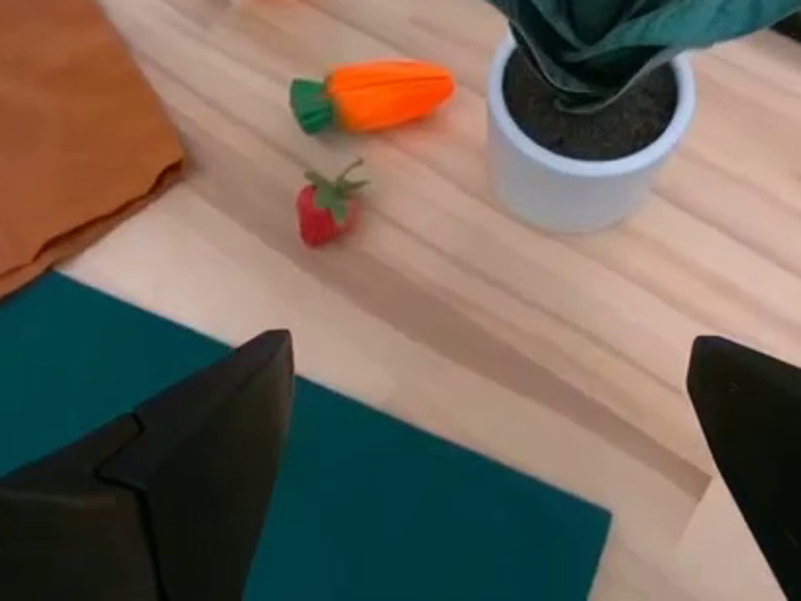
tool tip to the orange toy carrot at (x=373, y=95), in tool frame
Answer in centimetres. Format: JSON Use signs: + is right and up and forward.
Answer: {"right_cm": -3.9, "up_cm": 1.3, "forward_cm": 26.7}
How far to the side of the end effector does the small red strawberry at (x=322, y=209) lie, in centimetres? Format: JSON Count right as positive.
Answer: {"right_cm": -6.5}
